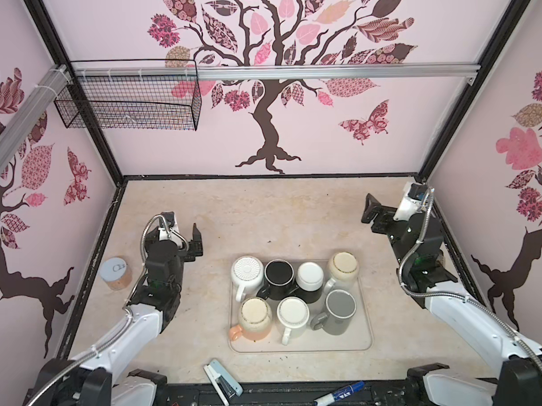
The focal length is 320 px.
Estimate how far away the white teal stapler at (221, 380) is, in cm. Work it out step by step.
Edges: (207, 363), (235, 397)
Actual span ≈ 10.0 cm
Span in pixels = √((235 − 207)² + (397 − 363)²) = 44 px
Depth = focal length × actual span ÷ span in pixels = 320 × 10.0 ÷ 44 = 72.7 cm
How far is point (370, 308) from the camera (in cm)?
90.8
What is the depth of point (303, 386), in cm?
78.1
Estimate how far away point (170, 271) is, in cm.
65.5
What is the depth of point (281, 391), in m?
0.781
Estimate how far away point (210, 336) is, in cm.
85.3
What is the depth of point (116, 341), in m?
0.500
